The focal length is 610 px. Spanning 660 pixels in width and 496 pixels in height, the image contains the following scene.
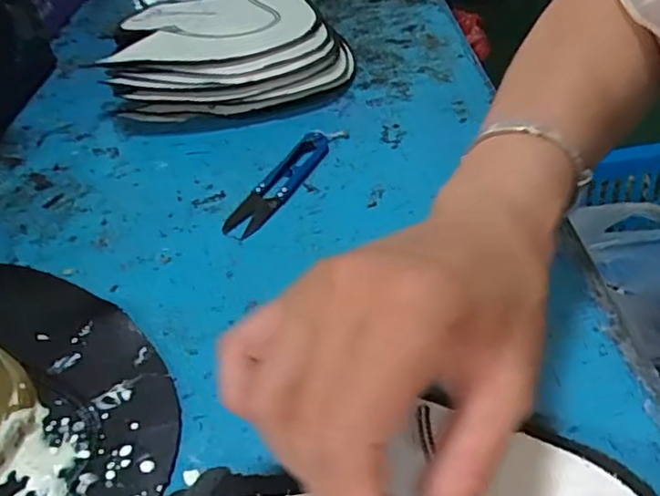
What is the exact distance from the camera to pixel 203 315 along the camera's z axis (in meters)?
0.31

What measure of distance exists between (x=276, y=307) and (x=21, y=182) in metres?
0.31

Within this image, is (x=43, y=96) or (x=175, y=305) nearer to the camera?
(x=175, y=305)

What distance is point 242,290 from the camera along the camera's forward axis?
0.32m

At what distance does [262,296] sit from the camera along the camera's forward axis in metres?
0.32

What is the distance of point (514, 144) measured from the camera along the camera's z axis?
0.26 meters

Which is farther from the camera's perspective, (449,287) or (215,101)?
(215,101)

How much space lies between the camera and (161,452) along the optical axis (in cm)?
25.1

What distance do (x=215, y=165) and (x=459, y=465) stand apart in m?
0.29

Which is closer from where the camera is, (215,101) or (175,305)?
(175,305)

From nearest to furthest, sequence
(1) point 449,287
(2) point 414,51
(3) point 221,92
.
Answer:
(1) point 449,287
(3) point 221,92
(2) point 414,51

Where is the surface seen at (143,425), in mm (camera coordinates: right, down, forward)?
(-80, 76, 261)

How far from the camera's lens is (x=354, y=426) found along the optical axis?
6.09 inches

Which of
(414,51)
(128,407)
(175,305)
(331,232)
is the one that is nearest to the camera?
(128,407)

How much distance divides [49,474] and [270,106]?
0.972ft

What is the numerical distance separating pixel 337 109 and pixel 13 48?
279 mm

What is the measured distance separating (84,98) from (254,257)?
0.904 feet

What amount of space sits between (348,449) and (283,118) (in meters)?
0.34

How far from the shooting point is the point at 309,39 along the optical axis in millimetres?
465

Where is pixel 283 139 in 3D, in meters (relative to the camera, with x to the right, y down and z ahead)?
(-0.033, -0.078, 0.436)

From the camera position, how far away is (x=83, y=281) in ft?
1.11

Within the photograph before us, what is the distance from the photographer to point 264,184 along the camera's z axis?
0.39m

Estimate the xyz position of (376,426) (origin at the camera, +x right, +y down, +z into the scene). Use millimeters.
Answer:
(12, 45, 155)
